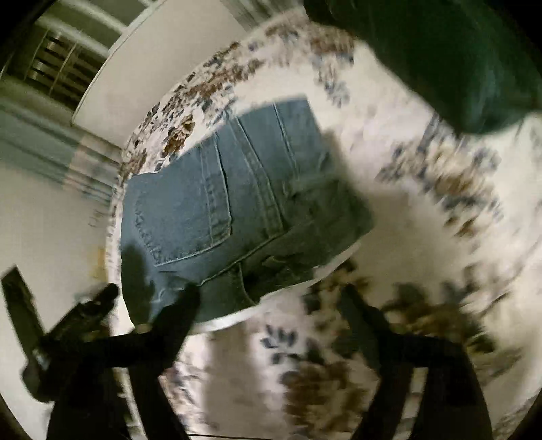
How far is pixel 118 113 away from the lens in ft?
2.988

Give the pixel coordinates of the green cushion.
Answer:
(457, 58)

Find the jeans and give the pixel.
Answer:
[237,196]

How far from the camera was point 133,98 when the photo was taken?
87.5 cm

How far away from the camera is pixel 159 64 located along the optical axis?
75.5 cm

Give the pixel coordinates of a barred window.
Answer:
[58, 71]
